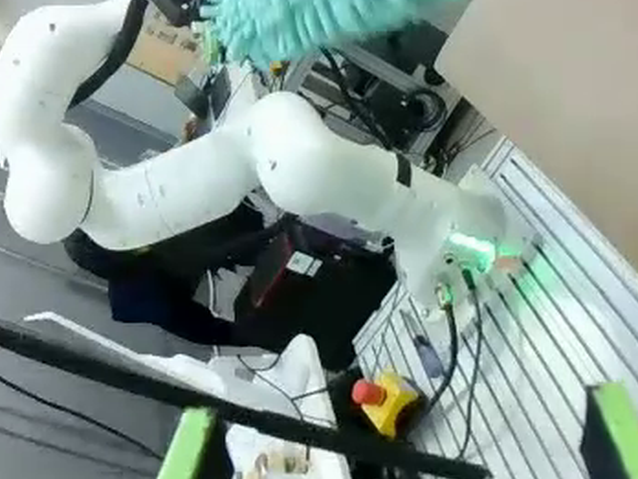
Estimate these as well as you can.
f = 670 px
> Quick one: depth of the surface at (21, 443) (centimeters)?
305.4 centimeters.
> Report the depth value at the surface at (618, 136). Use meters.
0.643 meters.
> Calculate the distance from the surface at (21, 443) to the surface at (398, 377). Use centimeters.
280.7 centimeters.
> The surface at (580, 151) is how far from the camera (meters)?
0.695 meters.
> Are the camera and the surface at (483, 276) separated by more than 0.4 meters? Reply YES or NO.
YES.
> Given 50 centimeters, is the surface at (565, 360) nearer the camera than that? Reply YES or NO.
NO.
